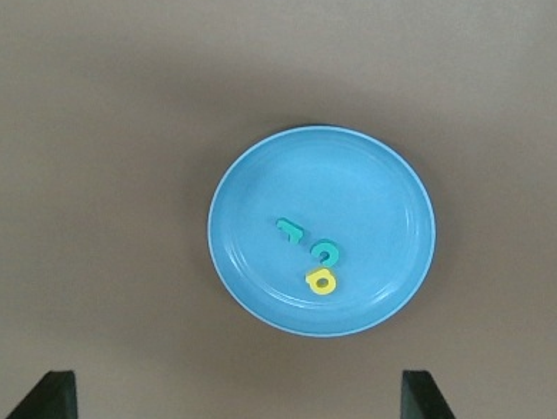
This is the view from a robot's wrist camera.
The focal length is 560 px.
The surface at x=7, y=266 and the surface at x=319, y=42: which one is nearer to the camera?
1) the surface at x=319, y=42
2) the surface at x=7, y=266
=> 1
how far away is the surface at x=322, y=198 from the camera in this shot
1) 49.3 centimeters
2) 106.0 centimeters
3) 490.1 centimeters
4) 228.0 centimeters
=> 1
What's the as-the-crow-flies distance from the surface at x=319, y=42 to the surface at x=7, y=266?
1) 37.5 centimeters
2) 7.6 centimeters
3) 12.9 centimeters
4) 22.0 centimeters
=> 1
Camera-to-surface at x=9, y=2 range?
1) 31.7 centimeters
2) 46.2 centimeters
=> 2
